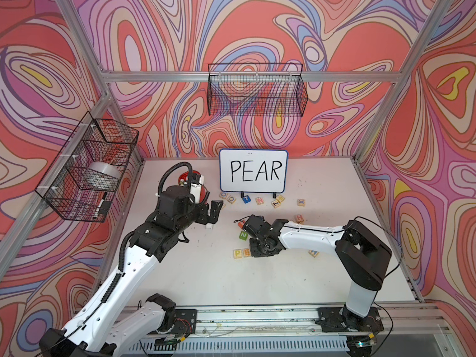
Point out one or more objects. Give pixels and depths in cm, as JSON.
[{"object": "white tape roll in basket", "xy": [99, 175], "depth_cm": 70.8}]
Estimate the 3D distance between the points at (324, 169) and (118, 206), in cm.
102.9
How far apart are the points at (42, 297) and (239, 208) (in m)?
0.712
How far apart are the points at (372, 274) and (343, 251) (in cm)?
7.0
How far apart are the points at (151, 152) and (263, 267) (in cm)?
83.1
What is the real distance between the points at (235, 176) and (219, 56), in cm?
49.2
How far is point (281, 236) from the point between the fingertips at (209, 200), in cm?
25.8
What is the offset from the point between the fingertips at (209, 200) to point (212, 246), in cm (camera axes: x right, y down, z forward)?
-1.2, 20.1, 17.5
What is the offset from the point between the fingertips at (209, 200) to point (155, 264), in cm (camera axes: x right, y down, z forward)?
-8.4, 11.4, -25.8
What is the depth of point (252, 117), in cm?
109.3
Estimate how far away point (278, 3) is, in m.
0.759
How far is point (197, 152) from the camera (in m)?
1.237
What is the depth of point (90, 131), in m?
0.806
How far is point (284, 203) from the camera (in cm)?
104.7
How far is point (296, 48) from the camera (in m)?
0.861
